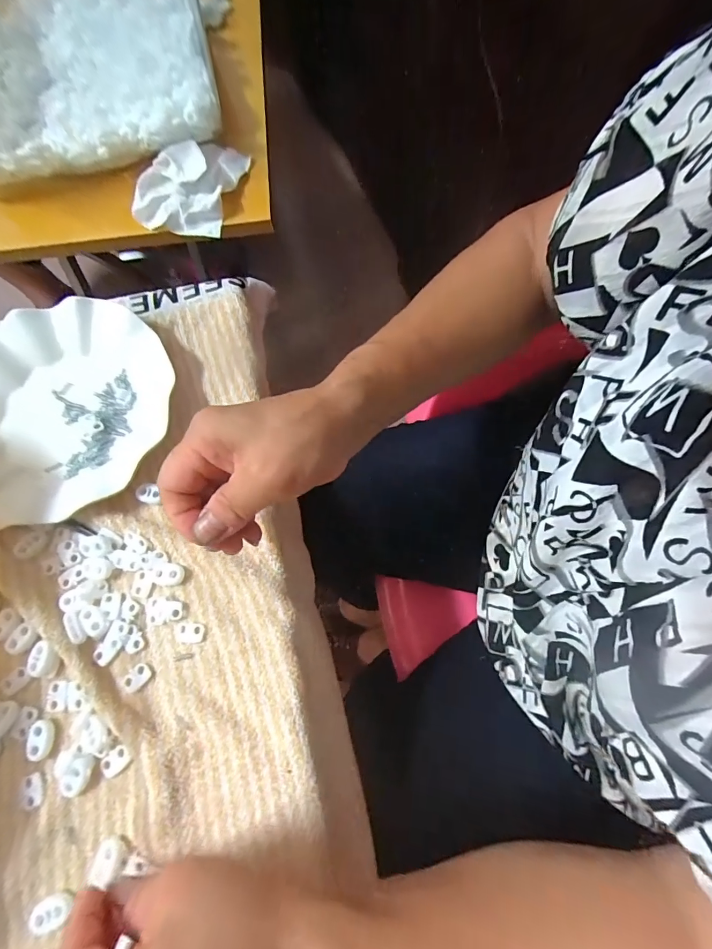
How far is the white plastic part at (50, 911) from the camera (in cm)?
23.2
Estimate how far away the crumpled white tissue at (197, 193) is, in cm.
40.0
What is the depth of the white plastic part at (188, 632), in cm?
27.7
